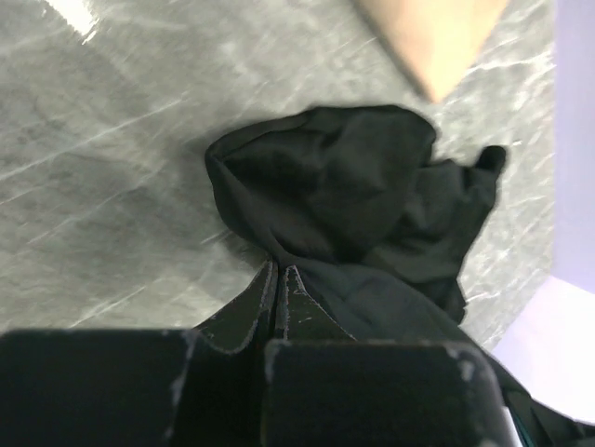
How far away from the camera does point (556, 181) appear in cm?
65.6

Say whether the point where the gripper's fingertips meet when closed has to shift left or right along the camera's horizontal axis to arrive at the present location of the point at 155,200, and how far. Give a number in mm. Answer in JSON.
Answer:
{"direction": "left", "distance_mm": 86}

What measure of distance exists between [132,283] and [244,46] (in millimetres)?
175

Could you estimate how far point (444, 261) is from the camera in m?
0.448

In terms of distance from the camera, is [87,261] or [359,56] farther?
[359,56]

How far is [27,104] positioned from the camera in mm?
178

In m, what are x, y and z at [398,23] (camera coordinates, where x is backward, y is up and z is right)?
(-0.260, 0.145, 0.074)

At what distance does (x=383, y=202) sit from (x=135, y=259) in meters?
0.211

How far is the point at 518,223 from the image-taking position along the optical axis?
0.640 m

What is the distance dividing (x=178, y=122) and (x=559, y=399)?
1.015 m

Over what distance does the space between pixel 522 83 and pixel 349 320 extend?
0.367m

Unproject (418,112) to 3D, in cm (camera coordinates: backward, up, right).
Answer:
(-35.4, 11.1, 12.0)

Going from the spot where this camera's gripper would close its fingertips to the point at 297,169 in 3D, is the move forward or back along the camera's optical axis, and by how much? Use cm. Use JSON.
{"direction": "forward", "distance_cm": 11.7}

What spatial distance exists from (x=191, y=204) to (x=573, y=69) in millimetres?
519

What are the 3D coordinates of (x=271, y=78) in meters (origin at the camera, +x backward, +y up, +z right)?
(-0.249, 0.101, -0.017)

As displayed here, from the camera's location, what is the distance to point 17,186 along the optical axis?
18.9 centimetres

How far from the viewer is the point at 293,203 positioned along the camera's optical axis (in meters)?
0.284

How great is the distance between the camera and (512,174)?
54.2 cm

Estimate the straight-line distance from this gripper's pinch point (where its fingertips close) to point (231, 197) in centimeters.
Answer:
10.3

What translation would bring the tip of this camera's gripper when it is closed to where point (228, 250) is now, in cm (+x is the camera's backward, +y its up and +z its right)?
(-14.0, -0.2, -4.8)

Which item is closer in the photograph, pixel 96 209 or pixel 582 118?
pixel 96 209

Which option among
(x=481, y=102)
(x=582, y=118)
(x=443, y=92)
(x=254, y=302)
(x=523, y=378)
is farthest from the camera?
(x=523, y=378)

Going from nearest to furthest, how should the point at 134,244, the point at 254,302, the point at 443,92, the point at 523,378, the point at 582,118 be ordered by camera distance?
the point at 254,302 → the point at 134,244 → the point at 443,92 → the point at 582,118 → the point at 523,378

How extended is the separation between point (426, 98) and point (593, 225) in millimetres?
572

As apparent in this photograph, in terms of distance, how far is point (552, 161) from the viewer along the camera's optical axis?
61.4 centimetres

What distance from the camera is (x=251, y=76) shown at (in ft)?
0.785
